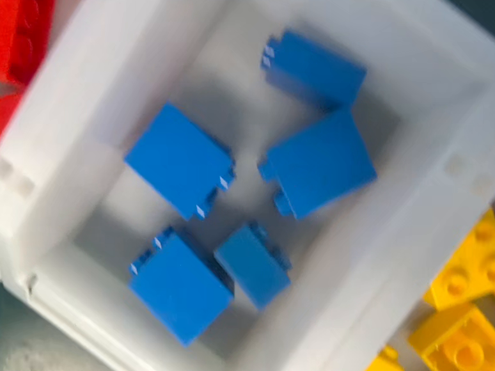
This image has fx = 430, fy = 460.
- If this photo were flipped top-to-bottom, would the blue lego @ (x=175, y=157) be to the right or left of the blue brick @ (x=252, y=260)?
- Left.
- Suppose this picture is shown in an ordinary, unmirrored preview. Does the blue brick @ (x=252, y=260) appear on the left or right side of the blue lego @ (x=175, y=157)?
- Right.
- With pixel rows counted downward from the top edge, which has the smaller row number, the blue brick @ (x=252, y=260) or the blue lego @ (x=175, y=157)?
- The blue lego.
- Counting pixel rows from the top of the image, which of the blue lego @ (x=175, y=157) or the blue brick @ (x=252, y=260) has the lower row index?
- The blue lego.
